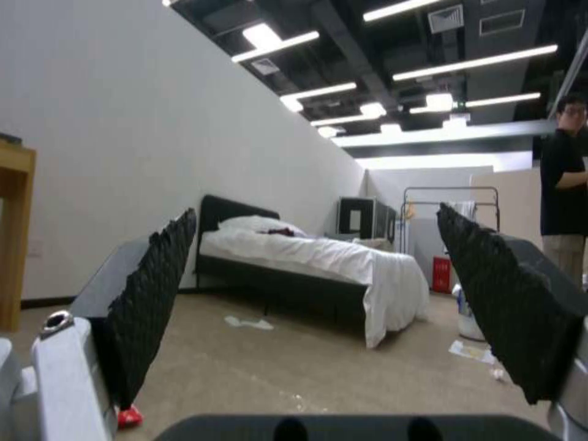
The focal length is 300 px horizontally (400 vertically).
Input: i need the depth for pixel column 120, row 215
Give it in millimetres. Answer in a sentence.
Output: From the lens, pixel column 120, row 215 is about 2540 millimetres away.
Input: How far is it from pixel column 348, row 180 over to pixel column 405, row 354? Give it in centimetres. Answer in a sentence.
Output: The 3D distance between pixel column 348, row 180 and pixel column 405, row 354 comes to 463 centimetres.
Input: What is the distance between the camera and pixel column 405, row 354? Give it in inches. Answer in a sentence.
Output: Relative to the camera, pixel column 405, row 354 sits at a depth of 81 inches.
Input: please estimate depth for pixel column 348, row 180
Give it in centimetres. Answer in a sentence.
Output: In camera coordinates, pixel column 348, row 180 has a depth of 646 centimetres.
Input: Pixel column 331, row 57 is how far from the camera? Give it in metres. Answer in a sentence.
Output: Measured from the camera, pixel column 331, row 57 is 6.51 metres away.
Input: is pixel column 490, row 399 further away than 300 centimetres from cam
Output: No.
